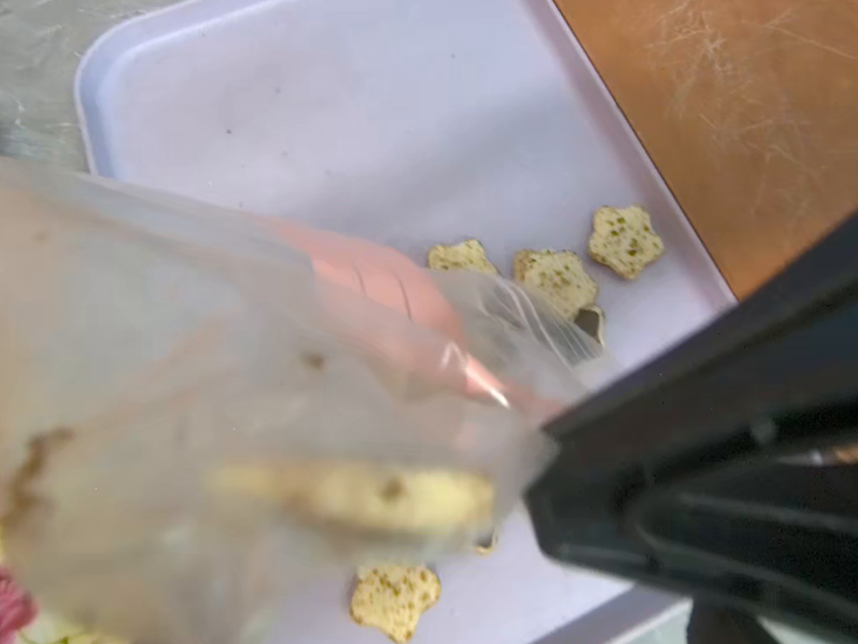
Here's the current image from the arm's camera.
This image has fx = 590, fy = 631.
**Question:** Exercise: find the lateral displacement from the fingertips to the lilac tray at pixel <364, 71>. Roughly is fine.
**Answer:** Looks like 5 cm left.

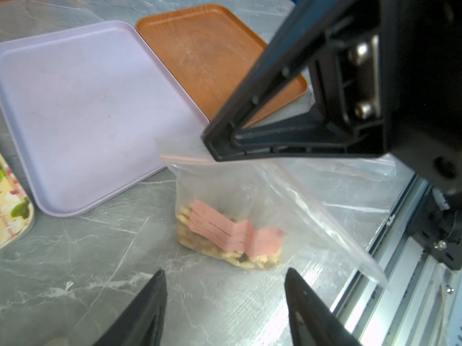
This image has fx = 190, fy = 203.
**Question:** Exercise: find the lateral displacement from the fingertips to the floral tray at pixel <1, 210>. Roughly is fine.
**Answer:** Looks like 24 cm left.

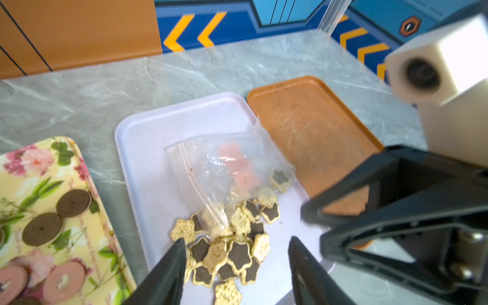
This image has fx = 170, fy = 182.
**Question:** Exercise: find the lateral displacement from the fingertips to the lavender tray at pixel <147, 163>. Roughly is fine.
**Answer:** Looks like 13 cm left.

